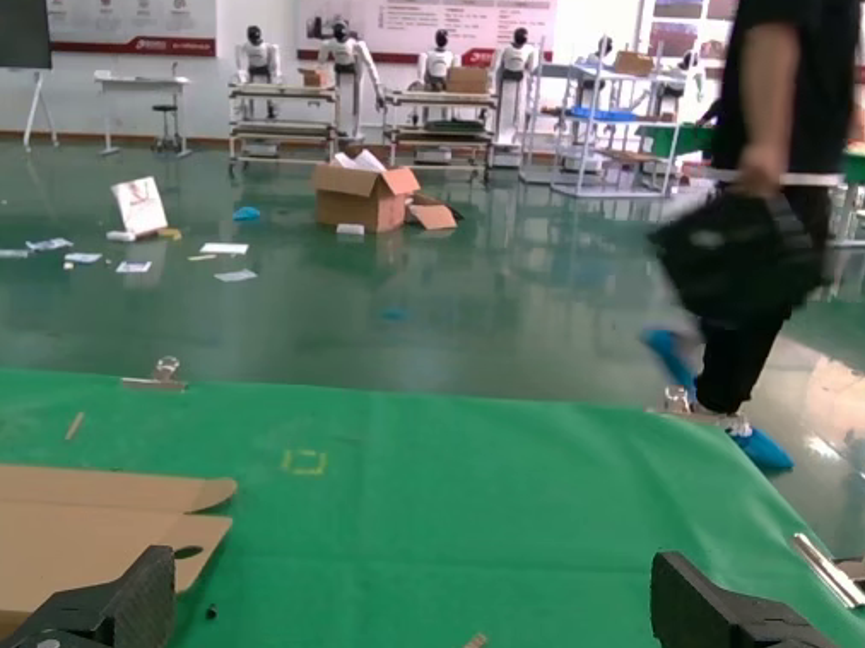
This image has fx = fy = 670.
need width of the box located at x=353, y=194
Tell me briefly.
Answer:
The real-world width of the box located at x=353, y=194 is close to 1.2 ft.
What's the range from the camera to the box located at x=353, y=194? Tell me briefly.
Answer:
The box located at x=353, y=194 appears at a camera distance of 14.1 ft.
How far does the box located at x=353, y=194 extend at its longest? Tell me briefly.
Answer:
Tip to tip, the box located at x=353, y=194 measures about 1.9 ft.
